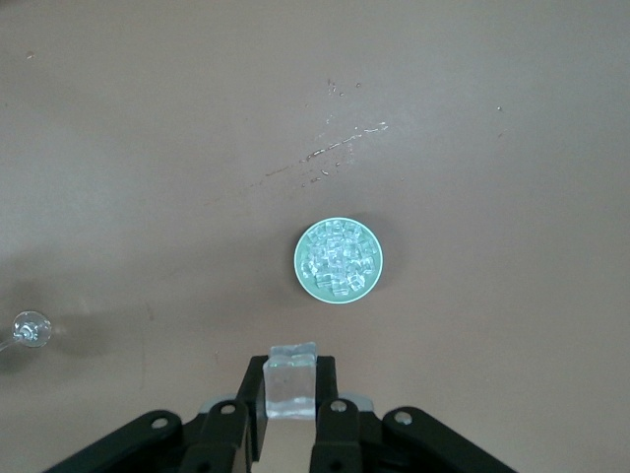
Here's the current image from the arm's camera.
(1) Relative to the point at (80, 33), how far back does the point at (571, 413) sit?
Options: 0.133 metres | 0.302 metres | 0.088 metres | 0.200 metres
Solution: 0.088 metres
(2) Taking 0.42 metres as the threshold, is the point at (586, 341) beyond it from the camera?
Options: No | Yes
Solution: Yes
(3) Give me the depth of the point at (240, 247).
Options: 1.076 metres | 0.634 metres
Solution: 0.634 metres
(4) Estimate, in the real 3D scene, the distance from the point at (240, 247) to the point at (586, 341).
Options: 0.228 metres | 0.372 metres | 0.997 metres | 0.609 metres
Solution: 0.609 metres
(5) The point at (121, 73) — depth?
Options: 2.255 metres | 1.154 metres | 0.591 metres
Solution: 0.591 metres
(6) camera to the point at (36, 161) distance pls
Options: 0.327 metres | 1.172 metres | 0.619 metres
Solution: 0.619 metres
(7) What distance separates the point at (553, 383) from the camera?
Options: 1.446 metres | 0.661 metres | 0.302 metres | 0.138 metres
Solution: 0.661 metres
